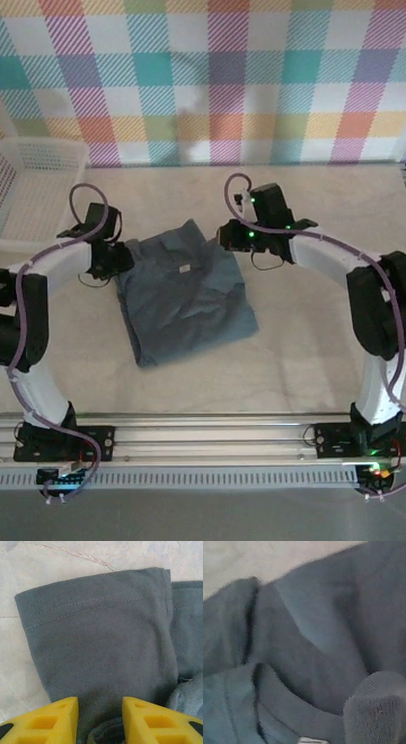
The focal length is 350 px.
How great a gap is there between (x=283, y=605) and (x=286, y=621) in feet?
0.051

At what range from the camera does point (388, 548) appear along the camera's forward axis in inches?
8.28

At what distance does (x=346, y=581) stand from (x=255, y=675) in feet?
0.312

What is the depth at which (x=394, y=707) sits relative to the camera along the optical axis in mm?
82

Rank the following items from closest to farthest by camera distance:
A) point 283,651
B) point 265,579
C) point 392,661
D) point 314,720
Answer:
point 392,661 < point 314,720 < point 283,651 < point 265,579

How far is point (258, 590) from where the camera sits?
0.304 m

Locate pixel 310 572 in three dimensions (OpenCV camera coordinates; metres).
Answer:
(0.004, -0.046, 0.235)

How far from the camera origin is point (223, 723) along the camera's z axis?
0.266 metres

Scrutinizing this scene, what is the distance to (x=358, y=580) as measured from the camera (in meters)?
0.225

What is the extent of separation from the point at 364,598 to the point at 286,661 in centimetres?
7.6

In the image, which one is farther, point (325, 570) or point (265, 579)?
point (265, 579)

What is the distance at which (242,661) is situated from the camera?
0.286m

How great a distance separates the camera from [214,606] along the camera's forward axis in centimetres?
32.7

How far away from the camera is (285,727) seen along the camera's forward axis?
0.764ft

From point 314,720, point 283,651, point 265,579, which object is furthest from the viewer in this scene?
point 265,579

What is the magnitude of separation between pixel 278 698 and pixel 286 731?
0.024 meters

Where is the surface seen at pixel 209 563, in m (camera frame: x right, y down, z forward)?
(-0.094, -0.080, 0.379)

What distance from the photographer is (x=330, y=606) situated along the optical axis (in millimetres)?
223

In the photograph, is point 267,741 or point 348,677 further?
point 267,741

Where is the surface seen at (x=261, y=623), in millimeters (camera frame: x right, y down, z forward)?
(-32, -14, 287)

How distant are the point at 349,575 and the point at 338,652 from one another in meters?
0.052

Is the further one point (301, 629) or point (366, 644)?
point (301, 629)

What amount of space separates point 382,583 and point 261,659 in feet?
0.372
